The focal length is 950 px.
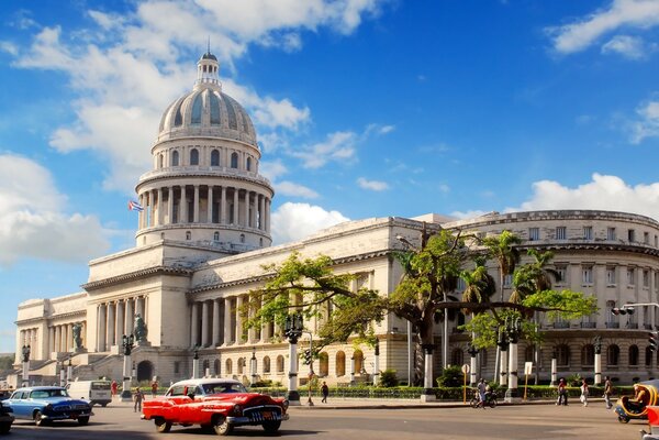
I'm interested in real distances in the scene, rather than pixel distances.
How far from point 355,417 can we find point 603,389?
3518cm

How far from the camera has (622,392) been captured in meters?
73.2

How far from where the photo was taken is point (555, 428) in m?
34.4

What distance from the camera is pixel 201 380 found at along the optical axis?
3491cm

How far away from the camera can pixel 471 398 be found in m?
61.9

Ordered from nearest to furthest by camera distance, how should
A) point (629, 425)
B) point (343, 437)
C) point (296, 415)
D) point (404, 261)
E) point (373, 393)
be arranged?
point (343, 437), point (629, 425), point (296, 415), point (373, 393), point (404, 261)

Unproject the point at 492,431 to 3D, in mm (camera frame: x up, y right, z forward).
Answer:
(-7226, 5574, 32500)

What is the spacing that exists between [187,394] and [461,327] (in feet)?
158

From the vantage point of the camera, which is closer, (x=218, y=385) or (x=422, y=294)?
(x=218, y=385)

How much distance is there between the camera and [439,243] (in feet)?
217

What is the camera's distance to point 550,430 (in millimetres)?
33219

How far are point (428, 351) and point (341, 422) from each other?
80.9 feet

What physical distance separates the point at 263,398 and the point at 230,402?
1137 mm

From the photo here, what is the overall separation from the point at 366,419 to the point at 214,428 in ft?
32.6

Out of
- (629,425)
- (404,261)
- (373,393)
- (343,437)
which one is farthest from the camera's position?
(404,261)

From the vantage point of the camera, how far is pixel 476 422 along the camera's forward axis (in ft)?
124

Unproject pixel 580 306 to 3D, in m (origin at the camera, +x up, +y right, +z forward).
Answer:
(-6.37, 18.56, 70.31)

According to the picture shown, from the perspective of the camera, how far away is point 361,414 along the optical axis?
4728 cm

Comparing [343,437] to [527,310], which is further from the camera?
[527,310]

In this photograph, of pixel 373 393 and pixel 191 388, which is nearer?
pixel 191 388

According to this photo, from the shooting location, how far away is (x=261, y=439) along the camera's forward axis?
1209 inches

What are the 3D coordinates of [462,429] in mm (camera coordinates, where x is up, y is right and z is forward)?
(-7439, 4745, 33812)

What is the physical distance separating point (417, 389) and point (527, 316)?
58.0 feet
